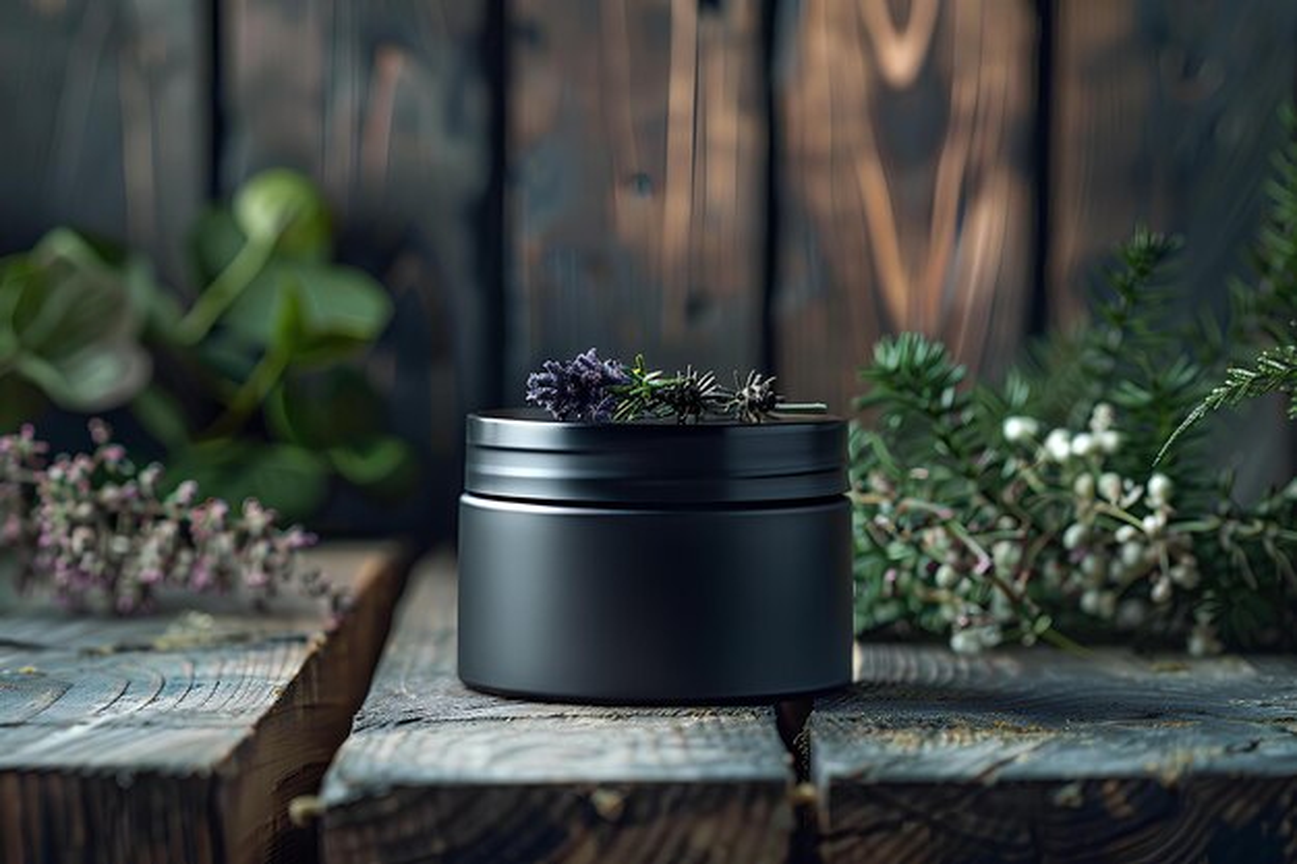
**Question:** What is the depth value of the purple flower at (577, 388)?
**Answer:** ~53.4 centimetres.

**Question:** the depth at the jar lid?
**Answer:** ~51.4 centimetres.

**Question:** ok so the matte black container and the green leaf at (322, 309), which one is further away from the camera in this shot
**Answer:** The green leaf.

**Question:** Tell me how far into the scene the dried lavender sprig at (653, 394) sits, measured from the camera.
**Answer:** ~54.4 centimetres.

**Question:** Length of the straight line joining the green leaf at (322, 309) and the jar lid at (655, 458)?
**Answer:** ~22.9 centimetres.

